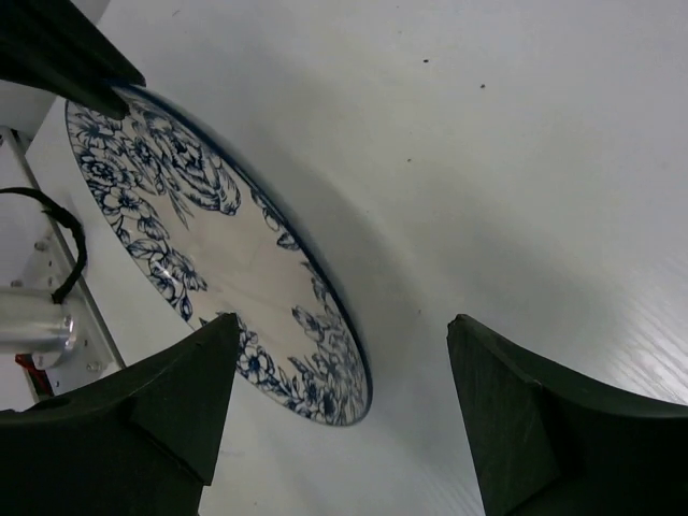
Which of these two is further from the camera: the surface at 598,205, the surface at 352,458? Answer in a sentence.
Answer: The more distant is the surface at 352,458.
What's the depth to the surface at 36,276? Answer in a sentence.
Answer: It's roughly 0.468 meters from the lens.
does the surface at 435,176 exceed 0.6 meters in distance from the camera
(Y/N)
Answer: N
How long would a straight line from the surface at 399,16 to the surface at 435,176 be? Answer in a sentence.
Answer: My estimate is 0.127 meters.
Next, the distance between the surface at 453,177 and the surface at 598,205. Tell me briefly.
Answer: Straight line: 0.083 meters.
